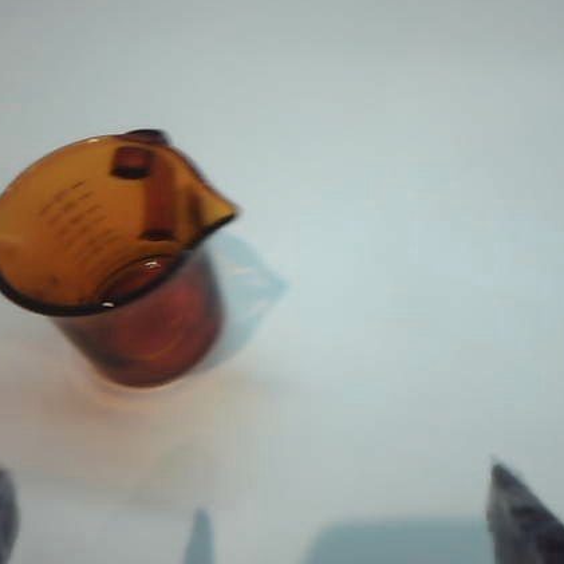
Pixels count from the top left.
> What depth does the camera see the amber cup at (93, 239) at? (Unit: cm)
19.6
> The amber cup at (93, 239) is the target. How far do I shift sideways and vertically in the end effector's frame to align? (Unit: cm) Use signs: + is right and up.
[-6.2, -2.0]
